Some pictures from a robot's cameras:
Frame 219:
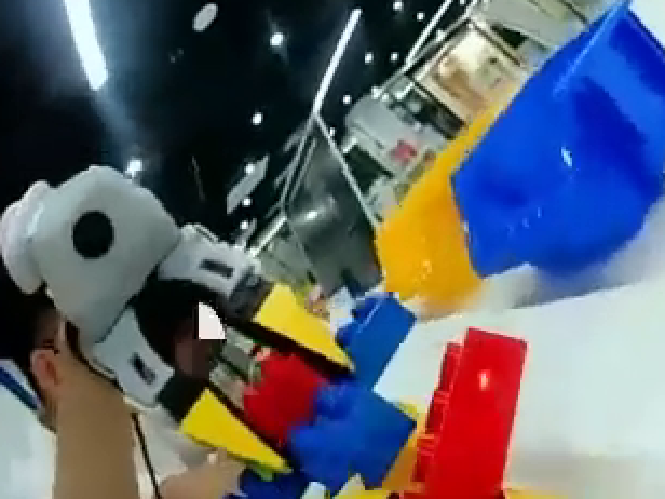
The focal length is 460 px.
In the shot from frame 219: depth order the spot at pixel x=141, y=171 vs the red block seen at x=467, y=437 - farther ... spot at pixel x=141, y=171
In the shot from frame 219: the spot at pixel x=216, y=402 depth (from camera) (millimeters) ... 172
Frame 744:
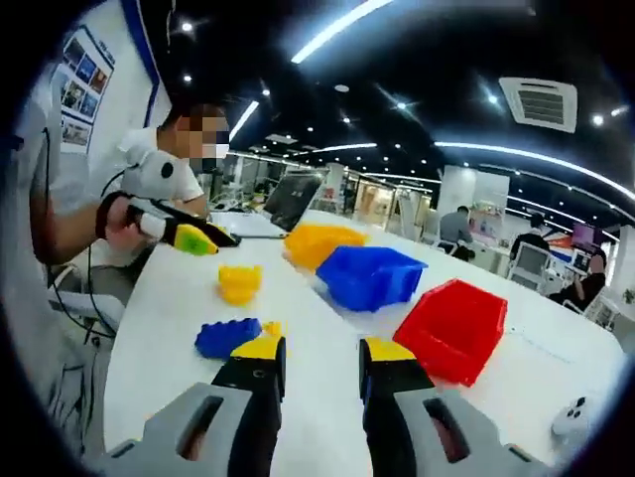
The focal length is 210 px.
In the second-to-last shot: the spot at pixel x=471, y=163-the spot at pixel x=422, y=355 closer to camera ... spot at pixel x=471, y=163
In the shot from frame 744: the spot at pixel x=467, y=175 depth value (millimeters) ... 4096
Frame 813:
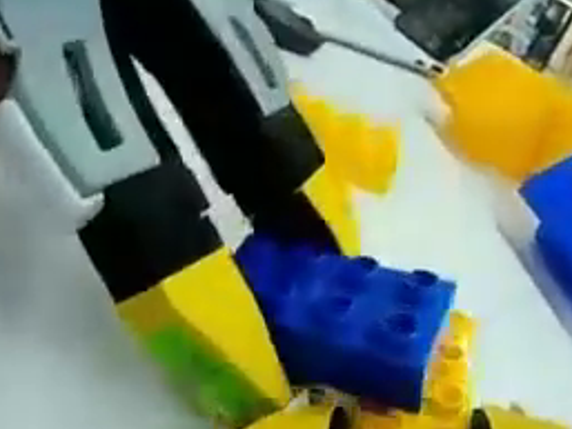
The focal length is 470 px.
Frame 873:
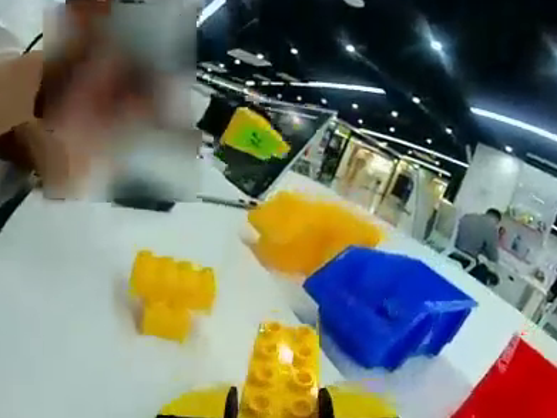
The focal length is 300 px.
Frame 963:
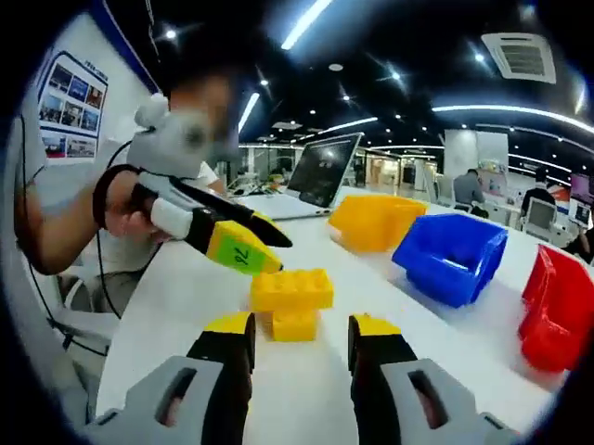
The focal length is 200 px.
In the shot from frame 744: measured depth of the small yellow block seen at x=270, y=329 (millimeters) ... 194
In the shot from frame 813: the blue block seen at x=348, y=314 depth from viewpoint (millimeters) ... 112
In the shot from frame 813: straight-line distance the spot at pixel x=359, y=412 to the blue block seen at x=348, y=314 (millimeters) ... 26
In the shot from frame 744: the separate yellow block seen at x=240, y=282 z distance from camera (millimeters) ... 268
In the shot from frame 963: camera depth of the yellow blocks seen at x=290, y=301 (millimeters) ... 135
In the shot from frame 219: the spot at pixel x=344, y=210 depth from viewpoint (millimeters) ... 659
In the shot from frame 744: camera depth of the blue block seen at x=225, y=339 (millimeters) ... 159
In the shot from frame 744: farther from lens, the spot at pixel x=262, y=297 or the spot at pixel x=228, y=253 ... spot at pixel x=228, y=253
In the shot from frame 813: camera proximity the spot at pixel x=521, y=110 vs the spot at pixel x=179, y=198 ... spot at pixel x=179, y=198
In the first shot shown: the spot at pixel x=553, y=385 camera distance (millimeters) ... 172
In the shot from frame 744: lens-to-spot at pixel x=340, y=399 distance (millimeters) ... 147
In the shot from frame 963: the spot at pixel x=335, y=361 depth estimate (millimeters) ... 114
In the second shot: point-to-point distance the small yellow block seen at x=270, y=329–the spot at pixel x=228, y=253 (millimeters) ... 298
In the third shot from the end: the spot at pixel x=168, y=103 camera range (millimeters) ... 257
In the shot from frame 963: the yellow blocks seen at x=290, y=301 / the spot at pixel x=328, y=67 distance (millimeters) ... 3533
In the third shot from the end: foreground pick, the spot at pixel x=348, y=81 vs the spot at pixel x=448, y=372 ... spot at pixel x=448, y=372
